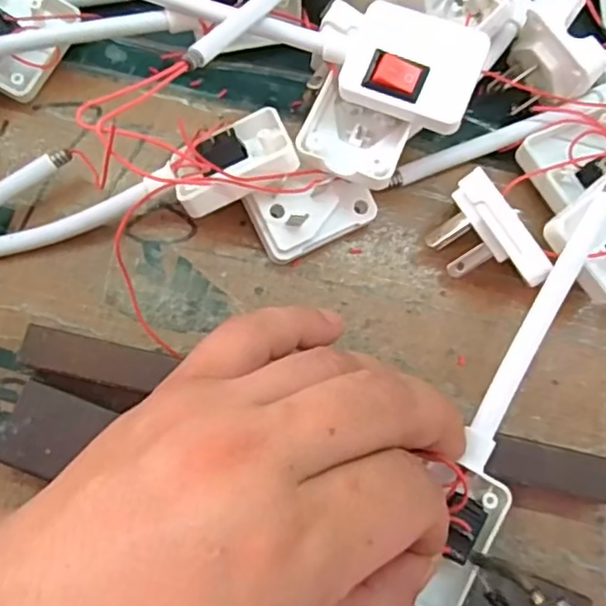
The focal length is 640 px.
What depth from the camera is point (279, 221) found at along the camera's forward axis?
24.3 cm

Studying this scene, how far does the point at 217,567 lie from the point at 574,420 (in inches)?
6.58

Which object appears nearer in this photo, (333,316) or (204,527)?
(204,527)

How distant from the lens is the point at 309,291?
0.255 metres

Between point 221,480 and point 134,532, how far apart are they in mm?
23

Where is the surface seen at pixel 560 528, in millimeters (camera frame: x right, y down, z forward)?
(94, 82, 243)

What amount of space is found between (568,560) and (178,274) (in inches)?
7.05

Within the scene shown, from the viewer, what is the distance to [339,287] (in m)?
0.256

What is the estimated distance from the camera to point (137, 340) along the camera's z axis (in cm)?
24.7

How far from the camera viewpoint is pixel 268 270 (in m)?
0.256

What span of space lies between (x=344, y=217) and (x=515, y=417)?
3.97 inches

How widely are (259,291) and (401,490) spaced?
116 millimetres

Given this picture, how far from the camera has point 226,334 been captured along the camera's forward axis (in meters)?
0.195

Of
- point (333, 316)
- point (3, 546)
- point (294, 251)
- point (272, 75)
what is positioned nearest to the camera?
point (3, 546)

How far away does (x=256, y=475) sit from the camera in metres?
0.146

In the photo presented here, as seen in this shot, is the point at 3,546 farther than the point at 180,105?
No

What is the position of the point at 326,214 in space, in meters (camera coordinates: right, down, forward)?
(0.009, -0.035, 0.247)

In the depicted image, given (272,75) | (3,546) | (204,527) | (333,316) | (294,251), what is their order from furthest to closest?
(272,75)
(294,251)
(333,316)
(3,546)
(204,527)

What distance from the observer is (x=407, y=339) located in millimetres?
254

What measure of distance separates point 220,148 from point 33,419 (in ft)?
0.398

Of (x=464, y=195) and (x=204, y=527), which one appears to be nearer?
(x=204, y=527)

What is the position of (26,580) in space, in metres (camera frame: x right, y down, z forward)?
(-0.065, 0.064, 0.151)

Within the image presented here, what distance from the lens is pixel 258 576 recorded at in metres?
0.138
